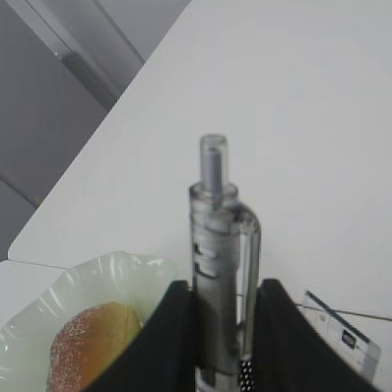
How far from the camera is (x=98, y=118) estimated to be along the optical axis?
134.8cm

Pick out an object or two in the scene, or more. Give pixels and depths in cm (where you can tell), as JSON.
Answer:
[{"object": "clear grey pen", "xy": [223, 242]}, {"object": "white strip", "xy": [343, 335], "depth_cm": 29.0}]

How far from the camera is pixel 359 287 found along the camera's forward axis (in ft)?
0.995

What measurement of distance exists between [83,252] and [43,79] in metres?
0.795

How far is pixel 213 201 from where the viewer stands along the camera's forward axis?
0.328 ft

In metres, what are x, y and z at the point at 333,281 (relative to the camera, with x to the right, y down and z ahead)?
(0.092, 0.057, 0.319)

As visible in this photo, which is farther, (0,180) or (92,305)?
(0,180)

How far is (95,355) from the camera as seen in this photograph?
1.072ft

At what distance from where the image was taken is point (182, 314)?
0.096m

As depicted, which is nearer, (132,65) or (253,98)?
(253,98)

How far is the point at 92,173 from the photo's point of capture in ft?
2.227

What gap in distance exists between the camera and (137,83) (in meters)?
0.817

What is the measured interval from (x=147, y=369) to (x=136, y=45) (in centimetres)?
114.2

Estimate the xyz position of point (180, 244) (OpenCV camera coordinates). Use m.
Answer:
(-0.014, 0.045, 0.449)

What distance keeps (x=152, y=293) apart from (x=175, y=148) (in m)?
0.250

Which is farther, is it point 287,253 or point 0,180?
point 0,180

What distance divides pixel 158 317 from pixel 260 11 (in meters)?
0.681

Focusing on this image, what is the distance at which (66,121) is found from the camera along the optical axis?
4.096 feet
